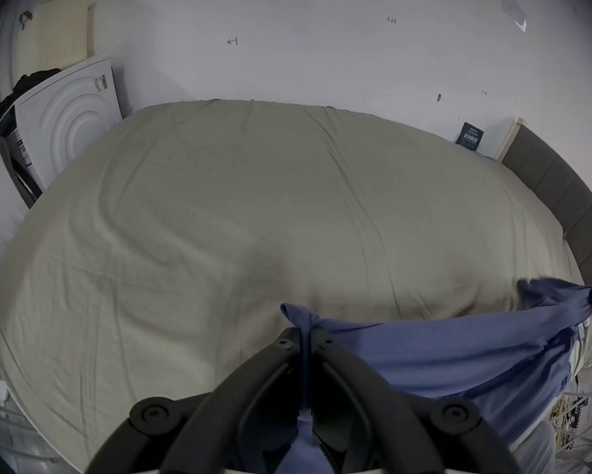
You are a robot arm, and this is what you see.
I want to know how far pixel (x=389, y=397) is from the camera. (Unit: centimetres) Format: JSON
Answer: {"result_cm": 4.8}
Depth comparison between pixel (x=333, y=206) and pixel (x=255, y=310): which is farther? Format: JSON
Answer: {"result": "pixel (x=333, y=206)"}
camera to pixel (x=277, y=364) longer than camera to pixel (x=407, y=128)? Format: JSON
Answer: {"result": false}
